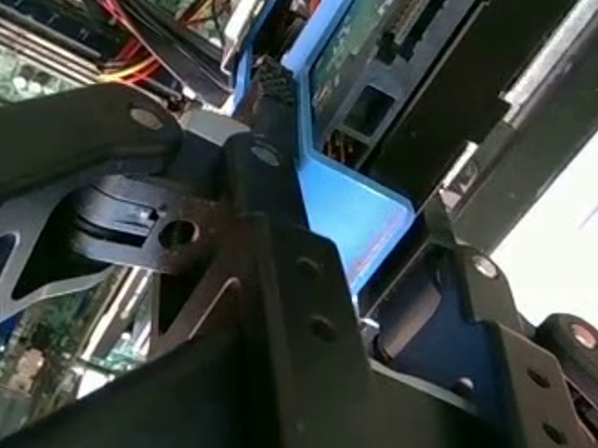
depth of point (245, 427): 7.2 centimeters
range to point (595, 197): 42.4 centimeters
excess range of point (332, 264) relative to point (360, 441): 2.4 centimeters
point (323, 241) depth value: 9.7 centimeters
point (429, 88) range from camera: 13.0 centimeters
